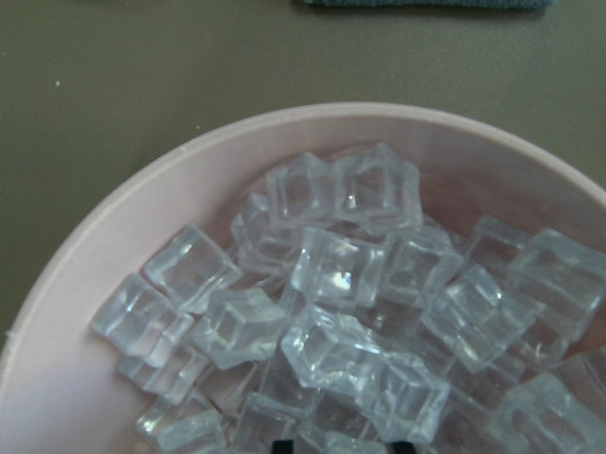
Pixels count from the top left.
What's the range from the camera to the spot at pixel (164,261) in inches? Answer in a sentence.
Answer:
I'd say 6.1 inches.
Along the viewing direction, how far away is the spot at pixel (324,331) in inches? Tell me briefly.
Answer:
Roughly 5.7 inches from the viewpoint.
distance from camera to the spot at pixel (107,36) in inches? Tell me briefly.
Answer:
8.7 inches.
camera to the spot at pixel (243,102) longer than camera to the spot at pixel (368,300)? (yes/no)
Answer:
yes
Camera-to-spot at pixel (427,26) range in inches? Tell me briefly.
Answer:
Maybe 8.5 inches.
